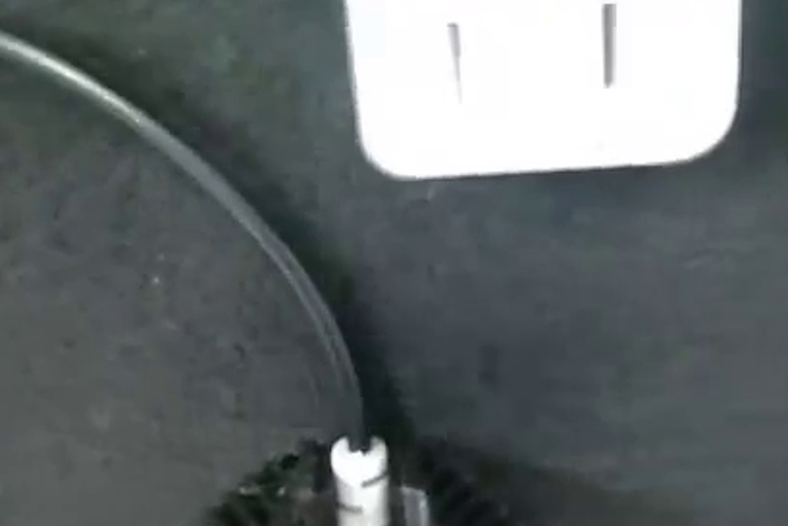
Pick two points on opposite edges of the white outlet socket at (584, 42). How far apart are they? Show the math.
Real size ~ 4.1 cm
Edges: (349, 42), (738, 42)
Size in the image = 738 - 349 = 389 px
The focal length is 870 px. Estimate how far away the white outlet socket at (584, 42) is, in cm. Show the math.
Distance from the camera = focal length * real size / size in the image = 870 * 4.1 / 389 = 9.2 cm
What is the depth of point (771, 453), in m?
0.118
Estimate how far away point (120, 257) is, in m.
0.123
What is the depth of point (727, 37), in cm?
9.1
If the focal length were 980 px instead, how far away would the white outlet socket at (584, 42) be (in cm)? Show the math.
Distance from the camera = focal length * real size / size in the image = 980 * 4.1 / 389 = 10.3 cm
